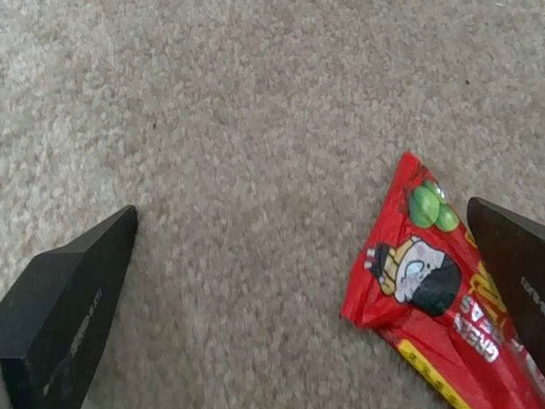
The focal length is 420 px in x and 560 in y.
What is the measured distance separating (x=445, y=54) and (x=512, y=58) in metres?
0.03

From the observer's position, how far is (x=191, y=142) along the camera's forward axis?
0.456 ft

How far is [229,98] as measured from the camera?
14.7 centimetres

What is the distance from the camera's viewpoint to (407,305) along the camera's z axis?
0.12m

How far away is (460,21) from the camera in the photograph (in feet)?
0.58

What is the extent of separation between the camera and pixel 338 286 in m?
0.13

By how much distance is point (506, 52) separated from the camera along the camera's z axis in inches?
6.84

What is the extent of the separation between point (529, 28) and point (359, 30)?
78mm

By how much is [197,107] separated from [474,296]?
9.7cm

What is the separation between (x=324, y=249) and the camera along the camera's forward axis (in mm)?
131

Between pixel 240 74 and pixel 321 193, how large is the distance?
0.147ft

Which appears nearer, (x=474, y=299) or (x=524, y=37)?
(x=474, y=299)

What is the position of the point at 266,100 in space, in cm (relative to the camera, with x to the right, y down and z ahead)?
(-0.2, -2.8, 14.9)

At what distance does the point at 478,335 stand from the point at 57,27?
0.15 m

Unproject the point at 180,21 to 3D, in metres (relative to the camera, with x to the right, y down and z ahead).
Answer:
(-0.034, -0.051, 0.156)

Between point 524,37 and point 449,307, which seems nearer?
point 449,307

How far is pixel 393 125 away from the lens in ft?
0.50

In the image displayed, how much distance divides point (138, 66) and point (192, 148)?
0.03 m

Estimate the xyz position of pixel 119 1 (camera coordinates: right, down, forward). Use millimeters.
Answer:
(-57, -57, 155)

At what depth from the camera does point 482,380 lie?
0.11 metres
